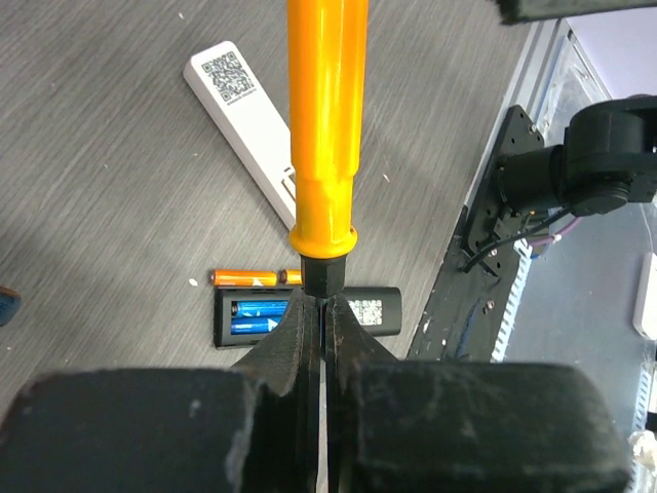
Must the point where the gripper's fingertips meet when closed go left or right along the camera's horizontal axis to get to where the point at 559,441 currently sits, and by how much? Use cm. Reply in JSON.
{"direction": "right", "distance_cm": 2.1}

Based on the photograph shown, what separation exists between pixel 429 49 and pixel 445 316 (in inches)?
10.32

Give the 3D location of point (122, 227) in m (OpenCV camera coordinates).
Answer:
(-0.120, -0.012, 0.232)

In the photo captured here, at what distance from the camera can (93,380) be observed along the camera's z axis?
0.109 feet

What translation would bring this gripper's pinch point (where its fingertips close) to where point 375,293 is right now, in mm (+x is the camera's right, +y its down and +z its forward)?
(39, 17, 169)

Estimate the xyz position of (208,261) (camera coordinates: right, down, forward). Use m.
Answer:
(-0.077, 0.008, 0.259)

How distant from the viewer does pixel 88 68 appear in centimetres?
22.8

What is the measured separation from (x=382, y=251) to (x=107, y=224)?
207 millimetres

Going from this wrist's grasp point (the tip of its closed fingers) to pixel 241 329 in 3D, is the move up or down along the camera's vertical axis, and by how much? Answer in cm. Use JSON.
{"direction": "down", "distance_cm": 3.3}

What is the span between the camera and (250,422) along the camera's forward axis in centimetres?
3.4

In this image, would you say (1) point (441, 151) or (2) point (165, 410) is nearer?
(2) point (165, 410)

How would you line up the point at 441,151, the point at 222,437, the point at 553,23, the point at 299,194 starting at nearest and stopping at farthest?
1. the point at 222,437
2. the point at 299,194
3. the point at 441,151
4. the point at 553,23

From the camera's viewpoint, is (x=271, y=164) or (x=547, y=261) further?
(x=547, y=261)

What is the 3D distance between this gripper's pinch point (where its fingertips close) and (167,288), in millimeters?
134

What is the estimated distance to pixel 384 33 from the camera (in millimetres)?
363

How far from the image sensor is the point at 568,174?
0.344 m

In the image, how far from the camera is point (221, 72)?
0.250 m

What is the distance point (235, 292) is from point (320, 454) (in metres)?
0.164

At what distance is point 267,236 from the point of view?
0.283 m

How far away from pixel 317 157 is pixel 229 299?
0.178 metres

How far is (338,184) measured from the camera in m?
0.100

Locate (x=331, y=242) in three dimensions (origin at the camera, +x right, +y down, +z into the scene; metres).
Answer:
(0.000, -0.002, 0.107)

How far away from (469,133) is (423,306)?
0.195m

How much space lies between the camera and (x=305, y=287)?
0.120 meters

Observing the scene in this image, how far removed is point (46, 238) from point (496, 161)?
1.330ft

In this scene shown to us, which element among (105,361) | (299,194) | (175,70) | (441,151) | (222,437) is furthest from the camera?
(441,151)
